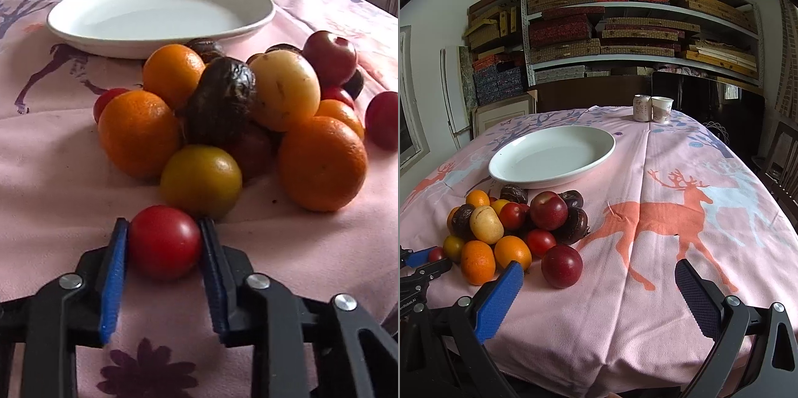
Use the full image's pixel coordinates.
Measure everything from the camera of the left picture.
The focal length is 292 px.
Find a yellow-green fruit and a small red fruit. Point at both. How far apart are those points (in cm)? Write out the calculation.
Yellow-green fruit: at (201, 180), depth ~ 11.8 cm
Small red fruit: at (165, 241), depth ~ 10.2 cm
Difference in the image plane ~ 2.5 cm
Depth difference = 11.8 - 10.2 = 1.6 cm
Total distance = sqrt(difference in the image plane**2 + depth difference**2) = sqrt(2.5**2 + 1.6**2) = 3.0 cm
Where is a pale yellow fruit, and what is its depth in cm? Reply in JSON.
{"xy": [286, 90], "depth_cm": 12.7}
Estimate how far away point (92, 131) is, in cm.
19.4
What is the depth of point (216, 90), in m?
0.12
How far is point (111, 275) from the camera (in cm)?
8.3
